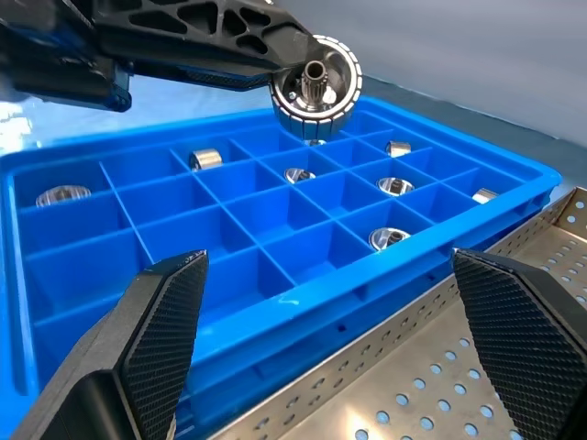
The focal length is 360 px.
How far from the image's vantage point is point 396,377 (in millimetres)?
208

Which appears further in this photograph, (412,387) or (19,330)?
(412,387)

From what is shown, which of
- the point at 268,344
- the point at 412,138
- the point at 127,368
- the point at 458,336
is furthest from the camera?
the point at 412,138

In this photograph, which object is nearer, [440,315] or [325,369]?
[325,369]

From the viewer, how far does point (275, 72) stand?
13.3 centimetres

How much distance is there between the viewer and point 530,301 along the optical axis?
7.2cm

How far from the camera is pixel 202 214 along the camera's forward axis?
254 mm

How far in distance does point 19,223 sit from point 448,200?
319 millimetres

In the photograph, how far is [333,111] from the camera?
14.2 cm

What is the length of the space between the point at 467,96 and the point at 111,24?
0.731 metres

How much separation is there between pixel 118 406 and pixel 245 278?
0.171 metres

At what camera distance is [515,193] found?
0.279 meters

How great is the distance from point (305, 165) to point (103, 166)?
183 millimetres

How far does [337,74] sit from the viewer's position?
0.468 feet

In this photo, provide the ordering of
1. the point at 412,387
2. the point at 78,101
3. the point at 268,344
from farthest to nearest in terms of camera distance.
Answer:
the point at 412,387
the point at 268,344
the point at 78,101

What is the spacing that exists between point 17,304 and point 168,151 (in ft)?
0.660

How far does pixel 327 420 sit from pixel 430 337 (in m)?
0.089

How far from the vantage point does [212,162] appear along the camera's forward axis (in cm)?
34.1

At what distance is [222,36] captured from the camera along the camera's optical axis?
0.115 metres

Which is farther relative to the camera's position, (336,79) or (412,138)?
(412,138)

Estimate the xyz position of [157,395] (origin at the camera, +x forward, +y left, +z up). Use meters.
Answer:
(0.069, 0.025, -0.033)

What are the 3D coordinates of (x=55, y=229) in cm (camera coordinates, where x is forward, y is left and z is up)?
(24.5, 15.7, -0.7)

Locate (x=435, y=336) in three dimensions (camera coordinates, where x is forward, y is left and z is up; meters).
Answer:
(0.233, -0.094, -0.075)
